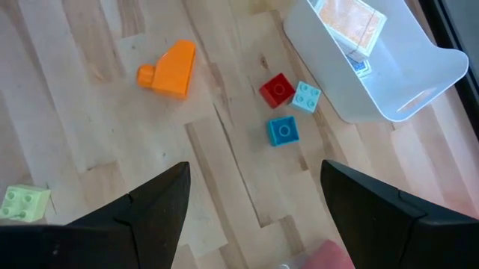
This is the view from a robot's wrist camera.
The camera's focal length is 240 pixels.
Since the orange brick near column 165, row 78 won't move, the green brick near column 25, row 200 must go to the right in the image to meet it.
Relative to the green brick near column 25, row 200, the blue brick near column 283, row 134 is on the right in the image.
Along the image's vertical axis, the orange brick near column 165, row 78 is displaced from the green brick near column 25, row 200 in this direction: up.
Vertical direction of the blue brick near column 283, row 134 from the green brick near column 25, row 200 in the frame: up
